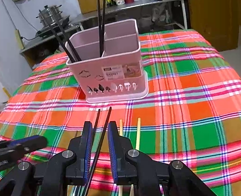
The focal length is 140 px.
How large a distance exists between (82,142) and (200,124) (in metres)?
0.21

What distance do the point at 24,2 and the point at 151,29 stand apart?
162.4 centimetres

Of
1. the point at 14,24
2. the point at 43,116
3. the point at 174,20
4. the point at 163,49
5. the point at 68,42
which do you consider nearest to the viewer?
the point at 68,42

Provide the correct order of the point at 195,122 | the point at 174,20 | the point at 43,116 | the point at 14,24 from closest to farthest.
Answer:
1. the point at 195,122
2. the point at 43,116
3. the point at 14,24
4. the point at 174,20

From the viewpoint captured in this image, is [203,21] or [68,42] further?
[203,21]

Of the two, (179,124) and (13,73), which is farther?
(13,73)

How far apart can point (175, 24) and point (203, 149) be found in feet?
5.42

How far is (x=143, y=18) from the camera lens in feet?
4.73

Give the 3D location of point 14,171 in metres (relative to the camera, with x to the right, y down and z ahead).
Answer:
(-0.054, 0.041, 0.053)

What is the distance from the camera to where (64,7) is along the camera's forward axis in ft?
4.59

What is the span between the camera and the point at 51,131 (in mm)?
291

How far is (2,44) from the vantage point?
98.4 centimetres

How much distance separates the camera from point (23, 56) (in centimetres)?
129.3

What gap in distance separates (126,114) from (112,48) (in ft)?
0.44

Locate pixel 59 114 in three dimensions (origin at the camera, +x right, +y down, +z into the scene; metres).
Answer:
(-0.147, 0.041, 0.324)

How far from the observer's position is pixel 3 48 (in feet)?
3.30

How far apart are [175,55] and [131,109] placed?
0.21 meters

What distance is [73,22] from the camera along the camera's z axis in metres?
1.19

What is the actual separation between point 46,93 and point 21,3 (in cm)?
177.8

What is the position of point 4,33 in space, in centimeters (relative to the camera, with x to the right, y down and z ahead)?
(-115.2, -65.5, 98.5)

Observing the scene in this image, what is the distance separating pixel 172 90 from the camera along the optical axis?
0.29 meters

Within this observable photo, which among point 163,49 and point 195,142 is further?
point 163,49

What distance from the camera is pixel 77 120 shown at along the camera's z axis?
299mm
